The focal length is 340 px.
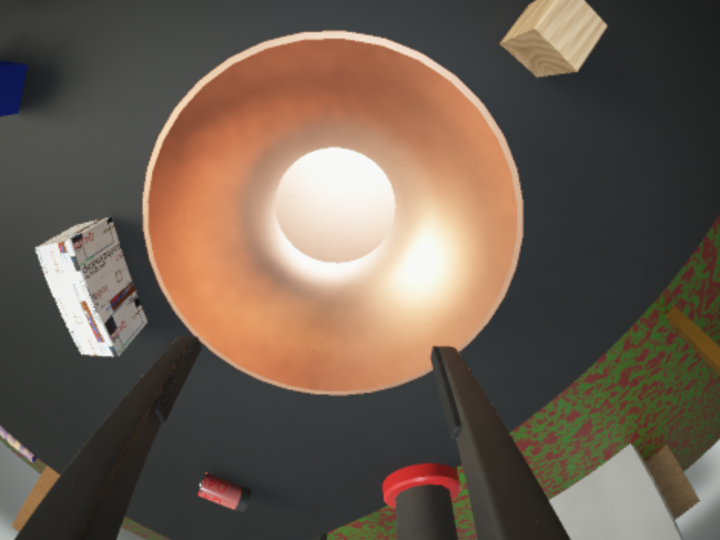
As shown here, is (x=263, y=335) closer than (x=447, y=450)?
Yes

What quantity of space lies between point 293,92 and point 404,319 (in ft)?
0.469

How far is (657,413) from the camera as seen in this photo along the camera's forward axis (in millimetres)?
1448

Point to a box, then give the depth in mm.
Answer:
(92, 287), 185 mm

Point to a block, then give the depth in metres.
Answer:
[554,32], 0.119 metres

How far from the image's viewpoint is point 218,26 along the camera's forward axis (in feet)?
0.519

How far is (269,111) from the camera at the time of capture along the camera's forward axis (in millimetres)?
162

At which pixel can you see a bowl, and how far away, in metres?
(332, 212), 0.207 metres

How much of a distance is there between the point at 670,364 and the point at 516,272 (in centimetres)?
194.3

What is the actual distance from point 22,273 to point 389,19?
39.8 cm

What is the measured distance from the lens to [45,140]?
178 mm

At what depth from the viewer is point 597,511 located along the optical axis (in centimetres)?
143.3

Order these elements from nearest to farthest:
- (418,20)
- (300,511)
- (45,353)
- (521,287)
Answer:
(418,20) < (521,287) < (45,353) < (300,511)

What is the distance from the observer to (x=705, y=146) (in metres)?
0.175

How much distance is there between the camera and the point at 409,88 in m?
0.142

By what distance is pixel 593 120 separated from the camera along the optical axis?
17.9 centimetres

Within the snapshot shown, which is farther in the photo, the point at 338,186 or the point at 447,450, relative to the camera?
the point at 447,450

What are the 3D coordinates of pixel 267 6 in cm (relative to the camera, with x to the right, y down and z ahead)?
(-5.3, -15.5, 15.5)

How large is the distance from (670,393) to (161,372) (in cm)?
243.4

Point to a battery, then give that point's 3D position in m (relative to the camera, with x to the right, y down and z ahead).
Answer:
(224, 493), at (-0.161, 0.268, 0.329)

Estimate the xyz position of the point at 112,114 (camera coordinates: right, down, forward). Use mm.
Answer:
(-170, -109, 177)
